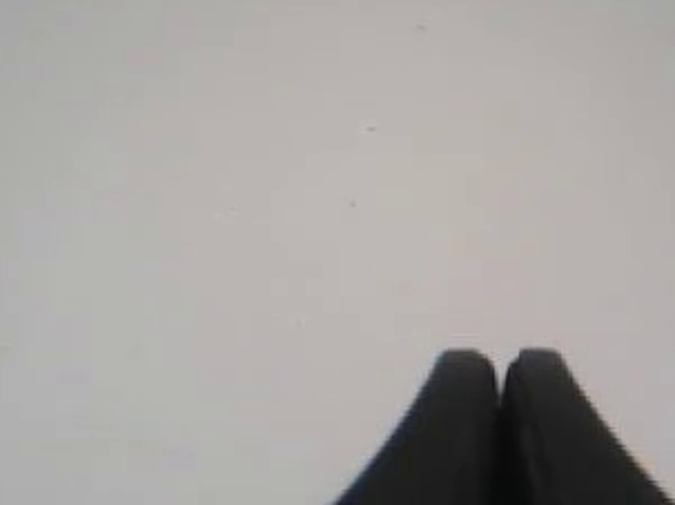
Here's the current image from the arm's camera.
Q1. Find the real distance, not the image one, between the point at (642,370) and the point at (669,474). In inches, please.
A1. 1.8 inches

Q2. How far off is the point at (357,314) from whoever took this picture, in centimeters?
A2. 40.4 centimeters

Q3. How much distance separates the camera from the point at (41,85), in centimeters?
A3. 55.8 centimeters

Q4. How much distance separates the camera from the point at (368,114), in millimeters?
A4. 519 millimeters

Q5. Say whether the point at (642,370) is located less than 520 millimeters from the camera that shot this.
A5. Yes

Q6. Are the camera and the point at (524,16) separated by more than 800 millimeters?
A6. No

